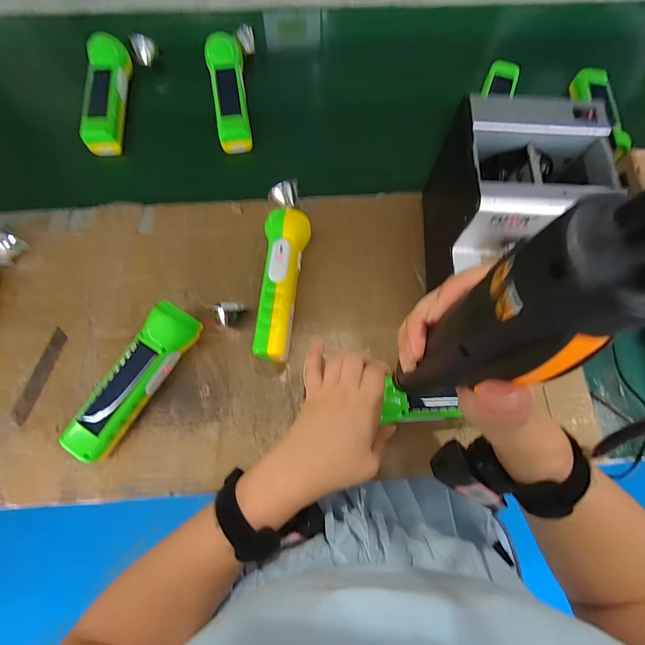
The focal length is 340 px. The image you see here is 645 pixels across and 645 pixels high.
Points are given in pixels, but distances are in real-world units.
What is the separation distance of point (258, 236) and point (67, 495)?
1.095 feet

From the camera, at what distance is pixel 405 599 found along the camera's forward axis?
0.19 metres

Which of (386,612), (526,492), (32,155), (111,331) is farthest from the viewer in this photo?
(32,155)

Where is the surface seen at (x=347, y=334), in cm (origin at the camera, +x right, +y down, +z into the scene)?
(2.8, 1.4, 38.6)

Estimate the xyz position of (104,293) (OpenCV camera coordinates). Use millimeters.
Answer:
(-254, -34, 396)

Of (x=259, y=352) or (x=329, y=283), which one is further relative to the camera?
(x=329, y=283)

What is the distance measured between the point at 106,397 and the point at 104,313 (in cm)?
10.8

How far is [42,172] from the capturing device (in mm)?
722

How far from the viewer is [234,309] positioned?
1.234 ft

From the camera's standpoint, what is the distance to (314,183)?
3.521 feet

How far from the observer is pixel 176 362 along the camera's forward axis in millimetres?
357

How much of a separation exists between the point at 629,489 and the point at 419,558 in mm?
1402

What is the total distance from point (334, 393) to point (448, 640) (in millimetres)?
175

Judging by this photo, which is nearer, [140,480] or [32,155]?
[140,480]

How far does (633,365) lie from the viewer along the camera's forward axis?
1.226ft

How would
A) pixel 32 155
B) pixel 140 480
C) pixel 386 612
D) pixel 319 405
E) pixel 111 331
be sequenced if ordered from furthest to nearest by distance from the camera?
pixel 32 155 > pixel 111 331 > pixel 140 480 > pixel 319 405 > pixel 386 612

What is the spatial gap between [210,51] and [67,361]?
450mm

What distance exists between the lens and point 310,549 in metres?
0.29

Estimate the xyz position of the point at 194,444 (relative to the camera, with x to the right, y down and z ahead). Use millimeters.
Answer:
(-129, 123, 343)

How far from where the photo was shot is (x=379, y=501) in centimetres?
36.7

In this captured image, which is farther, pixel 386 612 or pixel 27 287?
pixel 27 287

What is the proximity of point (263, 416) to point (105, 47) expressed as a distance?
55.9 centimetres

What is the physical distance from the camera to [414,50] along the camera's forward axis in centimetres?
87.7
